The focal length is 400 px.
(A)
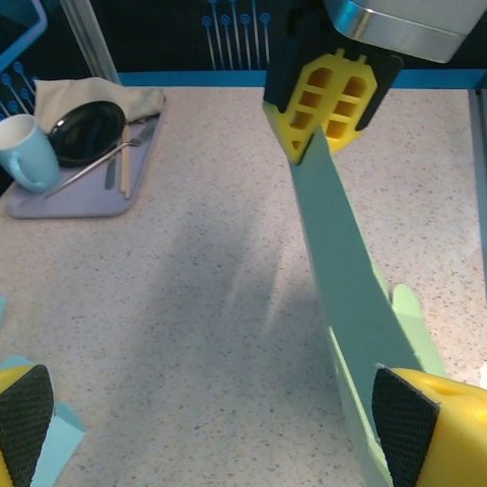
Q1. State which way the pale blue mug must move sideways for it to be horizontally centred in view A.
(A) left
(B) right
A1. (B) right

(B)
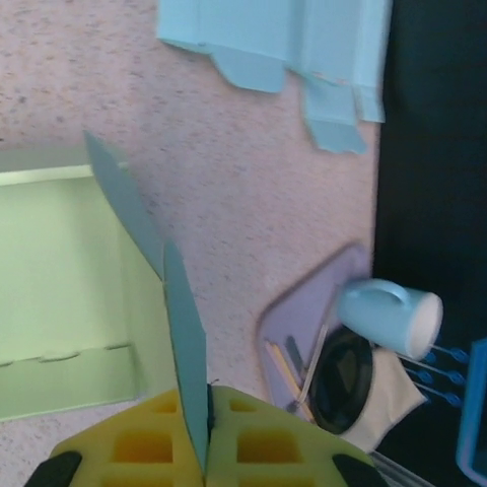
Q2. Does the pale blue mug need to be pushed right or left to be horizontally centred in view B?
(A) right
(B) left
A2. (B) left

